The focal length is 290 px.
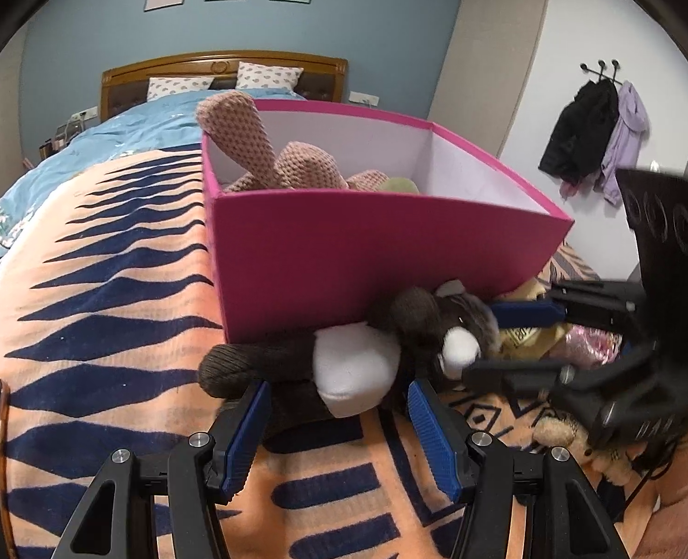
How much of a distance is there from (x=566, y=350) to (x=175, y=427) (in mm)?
266

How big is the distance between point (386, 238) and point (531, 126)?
1963mm

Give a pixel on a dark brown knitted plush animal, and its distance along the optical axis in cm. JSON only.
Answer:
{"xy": [385, 351], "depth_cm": 12.8}

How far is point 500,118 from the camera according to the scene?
5.040 ft

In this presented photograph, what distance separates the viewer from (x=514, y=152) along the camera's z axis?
151.9cm

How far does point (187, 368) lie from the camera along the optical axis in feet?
0.445

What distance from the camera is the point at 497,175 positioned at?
0.896 feet

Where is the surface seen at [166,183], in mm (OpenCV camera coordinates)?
(-223, -129, 299)

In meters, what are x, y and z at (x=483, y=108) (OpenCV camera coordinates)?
(1.009, -1.283, 1.641)

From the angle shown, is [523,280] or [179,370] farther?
[523,280]

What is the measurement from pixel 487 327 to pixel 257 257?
0.401 ft

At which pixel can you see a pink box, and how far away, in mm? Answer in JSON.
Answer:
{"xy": [367, 249], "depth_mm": 119}

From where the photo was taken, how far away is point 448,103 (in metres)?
1.938

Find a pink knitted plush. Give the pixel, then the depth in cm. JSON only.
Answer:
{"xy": [293, 161], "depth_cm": 17.7}

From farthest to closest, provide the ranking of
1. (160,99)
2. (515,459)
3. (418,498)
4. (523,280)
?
1. (160,99)
2. (523,280)
3. (418,498)
4. (515,459)

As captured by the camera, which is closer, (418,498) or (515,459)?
(515,459)

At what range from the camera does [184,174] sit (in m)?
0.322

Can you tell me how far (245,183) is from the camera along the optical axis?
195 millimetres

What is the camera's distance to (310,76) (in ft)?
5.329

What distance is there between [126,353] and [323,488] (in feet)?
0.449
